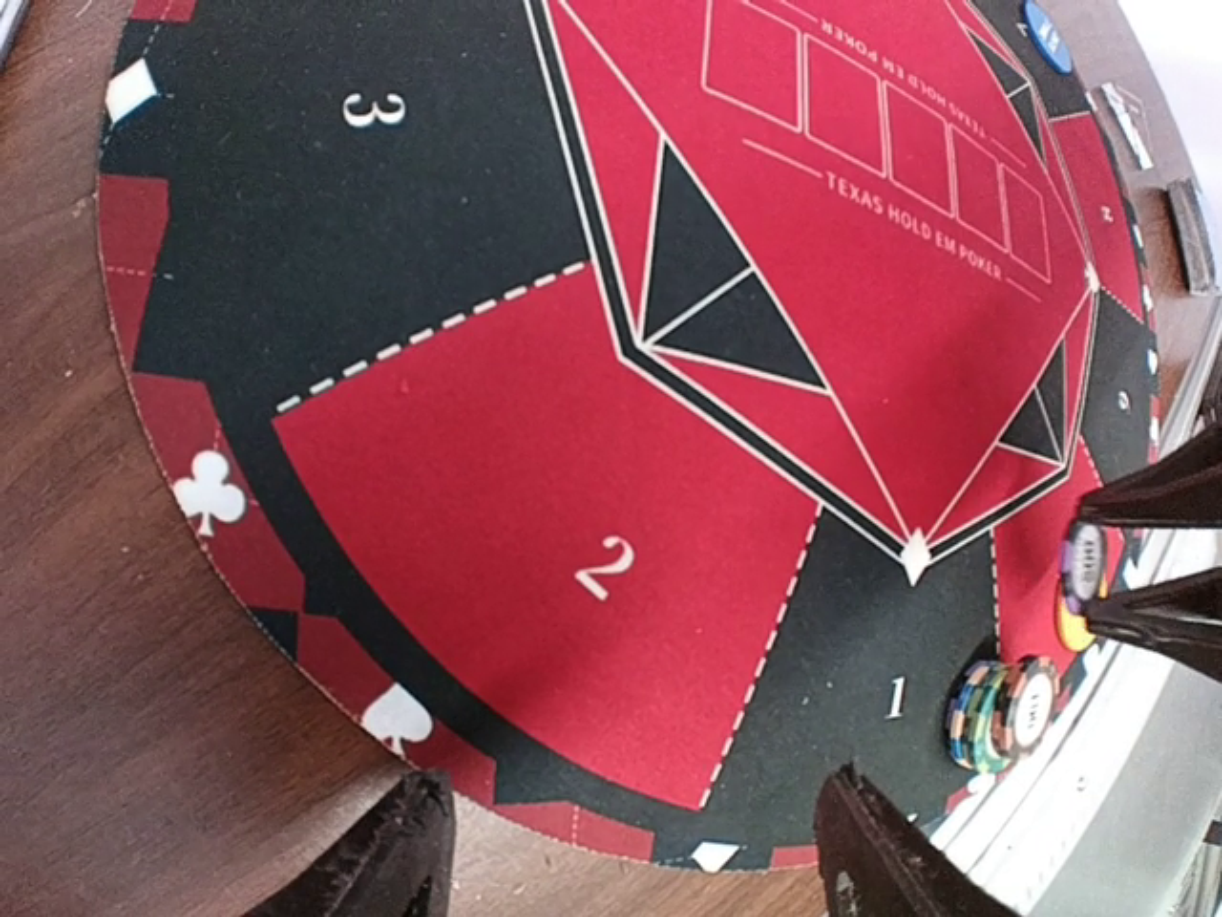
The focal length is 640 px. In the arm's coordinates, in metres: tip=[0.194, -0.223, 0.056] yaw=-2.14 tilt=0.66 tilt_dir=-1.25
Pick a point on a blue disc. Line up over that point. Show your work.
Blue disc: at (1045, 37)
Spot straight below the gripper: (547, 724)
Offset right in the image ≈ 0.280 m
Offset up in the image ≈ 0.317 m
Image right, in the arm's axes = (cos(yaw), sin(yaw)) = (cos(-2.14), sin(-2.14)) = (-0.539, -0.842)
Image up, in the arm's axes = (-sin(yaw), cos(yaw)) = (0.842, -0.539)
Move = offset right × image right + offset up × image up = 0.280 × (-0.539, -0.842) + 0.317 × (0.842, -0.539) = (0.116, -0.407) m
Target = tip + move = (0.194, -0.223) + (0.116, -0.407) = (0.310, -0.630) m
Distance to move = √(0.116² + (-0.407)²) = 0.423 m
Already lined up (within 0.02 m)? 0.423 ≥ 0.02, so no
